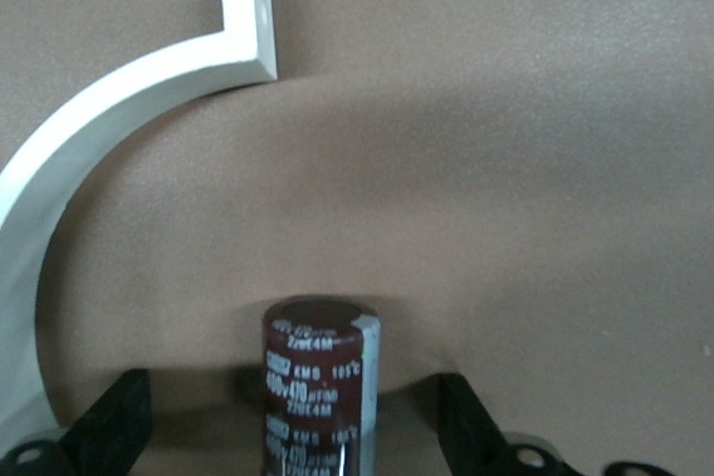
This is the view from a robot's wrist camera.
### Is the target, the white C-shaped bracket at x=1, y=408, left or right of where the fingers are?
left

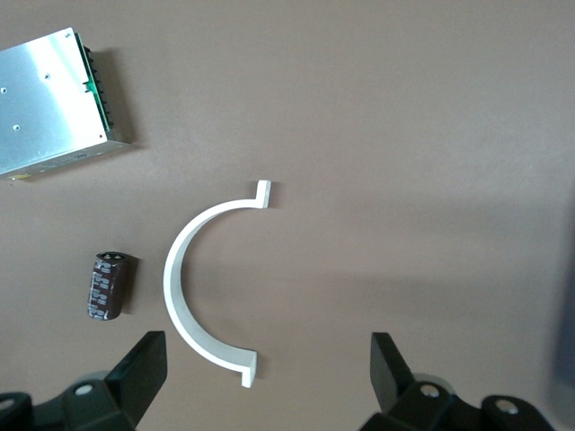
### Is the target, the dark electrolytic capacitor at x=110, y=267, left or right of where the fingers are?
left

